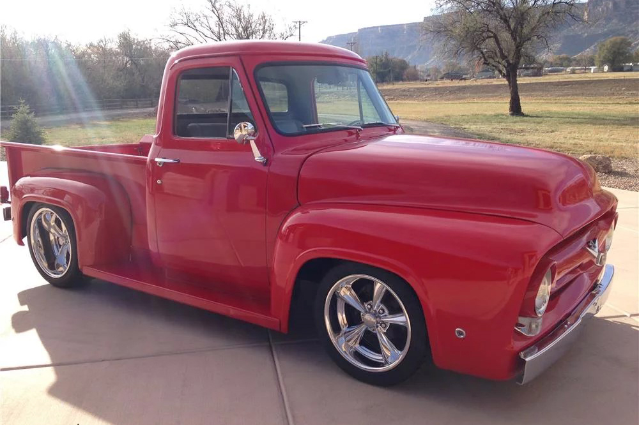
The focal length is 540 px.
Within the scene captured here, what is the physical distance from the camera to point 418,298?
2701 millimetres

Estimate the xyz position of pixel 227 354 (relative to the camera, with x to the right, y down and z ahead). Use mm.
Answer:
(-579, 897, 3422)

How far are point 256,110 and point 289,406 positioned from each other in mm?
1723

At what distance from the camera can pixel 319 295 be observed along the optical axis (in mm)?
3031

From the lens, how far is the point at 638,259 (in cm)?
507

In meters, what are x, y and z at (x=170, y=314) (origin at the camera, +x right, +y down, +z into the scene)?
(-1.11, 0.76, 4.03)

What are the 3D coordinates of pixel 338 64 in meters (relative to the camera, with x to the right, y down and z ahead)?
(0.13, -1.04, 3.82)

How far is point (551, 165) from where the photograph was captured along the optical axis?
2.83 metres

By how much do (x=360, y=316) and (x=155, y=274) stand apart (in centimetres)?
169

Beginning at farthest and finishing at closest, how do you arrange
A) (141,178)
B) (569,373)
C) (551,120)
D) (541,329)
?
1. (551,120)
2. (141,178)
3. (569,373)
4. (541,329)

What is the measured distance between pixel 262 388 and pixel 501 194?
1.66 metres

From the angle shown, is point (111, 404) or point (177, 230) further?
point (177, 230)

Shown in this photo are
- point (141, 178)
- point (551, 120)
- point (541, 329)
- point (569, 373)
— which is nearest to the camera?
point (541, 329)

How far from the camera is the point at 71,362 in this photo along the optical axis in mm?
3334

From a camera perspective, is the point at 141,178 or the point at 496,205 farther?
the point at 141,178

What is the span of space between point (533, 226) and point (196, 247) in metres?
2.13

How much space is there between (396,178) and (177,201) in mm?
1560

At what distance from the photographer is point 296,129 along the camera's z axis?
338 centimetres

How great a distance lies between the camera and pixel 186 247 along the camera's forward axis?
367 cm

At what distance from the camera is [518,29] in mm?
25391

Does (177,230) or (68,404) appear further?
(177,230)

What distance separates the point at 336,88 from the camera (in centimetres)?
377

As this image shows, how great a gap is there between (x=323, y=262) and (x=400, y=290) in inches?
21.6
